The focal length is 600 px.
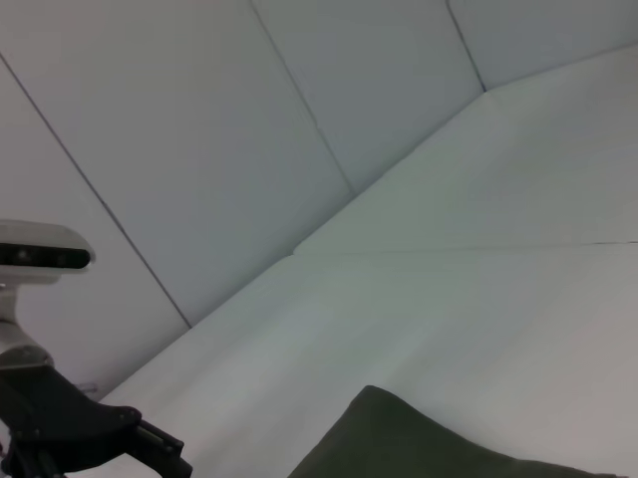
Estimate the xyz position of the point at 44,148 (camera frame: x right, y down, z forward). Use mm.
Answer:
(-389, -130, 848)

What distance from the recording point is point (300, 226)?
1.071 metres

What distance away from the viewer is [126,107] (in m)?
0.903

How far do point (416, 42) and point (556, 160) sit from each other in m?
0.526

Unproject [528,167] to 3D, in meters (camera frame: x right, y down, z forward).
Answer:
(0.267, -0.097, 0.796)

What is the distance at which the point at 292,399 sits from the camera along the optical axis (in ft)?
1.913

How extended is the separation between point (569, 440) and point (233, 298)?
2.211 feet

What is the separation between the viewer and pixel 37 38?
2.744 feet

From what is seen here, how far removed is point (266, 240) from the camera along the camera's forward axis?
40.76 inches

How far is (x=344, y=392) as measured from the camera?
0.545 metres

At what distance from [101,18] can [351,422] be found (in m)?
0.736

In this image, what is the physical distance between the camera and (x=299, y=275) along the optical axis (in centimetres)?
89.6

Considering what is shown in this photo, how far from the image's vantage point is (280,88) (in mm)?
1036

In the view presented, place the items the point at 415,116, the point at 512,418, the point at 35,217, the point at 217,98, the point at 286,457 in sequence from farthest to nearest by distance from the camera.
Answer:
the point at 415,116
the point at 217,98
the point at 35,217
the point at 286,457
the point at 512,418

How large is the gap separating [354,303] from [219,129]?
427 millimetres

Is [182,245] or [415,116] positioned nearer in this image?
[182,245]

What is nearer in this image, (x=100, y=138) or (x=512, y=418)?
(x=512, y=418)

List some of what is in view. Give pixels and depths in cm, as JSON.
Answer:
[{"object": "shirt", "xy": [419, 442], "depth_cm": 34.9}]
